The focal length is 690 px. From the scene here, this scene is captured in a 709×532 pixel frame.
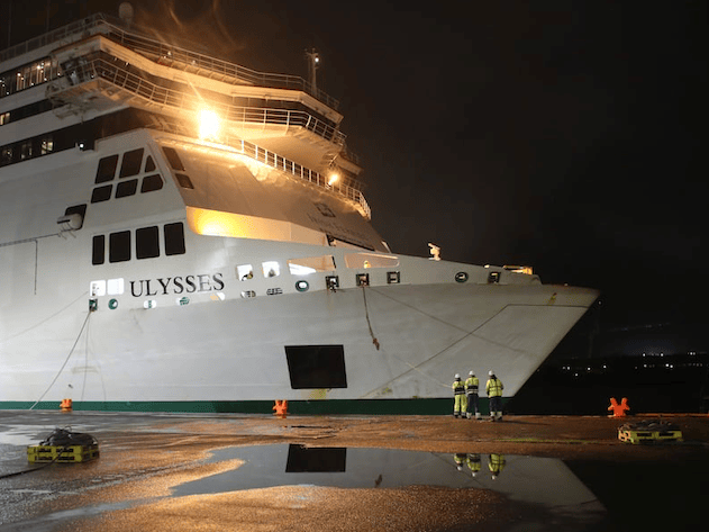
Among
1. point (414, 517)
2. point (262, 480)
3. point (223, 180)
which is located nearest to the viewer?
point (414, 517)

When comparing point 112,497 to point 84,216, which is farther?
point 84,216

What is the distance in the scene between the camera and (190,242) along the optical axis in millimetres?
18294

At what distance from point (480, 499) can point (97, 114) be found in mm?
18702

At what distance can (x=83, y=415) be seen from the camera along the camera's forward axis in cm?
1931

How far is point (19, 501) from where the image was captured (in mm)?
6689

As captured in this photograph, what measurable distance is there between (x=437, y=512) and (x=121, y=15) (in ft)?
72.2

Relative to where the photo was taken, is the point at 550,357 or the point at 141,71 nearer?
the point at 550,357

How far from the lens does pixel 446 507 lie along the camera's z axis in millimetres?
6134

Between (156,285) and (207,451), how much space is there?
921cm

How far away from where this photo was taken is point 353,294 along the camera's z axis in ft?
53.5

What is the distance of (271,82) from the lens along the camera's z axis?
23100 mm

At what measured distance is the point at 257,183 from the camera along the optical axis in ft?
69.4

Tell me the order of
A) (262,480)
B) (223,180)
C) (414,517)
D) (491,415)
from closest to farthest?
(414,517) < (262,480) < (491,415) < (223,180)

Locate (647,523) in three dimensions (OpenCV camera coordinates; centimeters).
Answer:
(230, 202, 546)

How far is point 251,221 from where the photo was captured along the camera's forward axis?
19.6 meters

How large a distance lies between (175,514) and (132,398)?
14.2m

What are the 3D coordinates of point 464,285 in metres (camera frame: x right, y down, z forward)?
(2.51, 0.44, 15.80)

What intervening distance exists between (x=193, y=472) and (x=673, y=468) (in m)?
5.67

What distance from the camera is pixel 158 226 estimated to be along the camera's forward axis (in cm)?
1889

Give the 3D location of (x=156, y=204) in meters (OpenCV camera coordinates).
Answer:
(-5.47, -1.71, 19.03)

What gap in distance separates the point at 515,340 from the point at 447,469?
27.6 ft
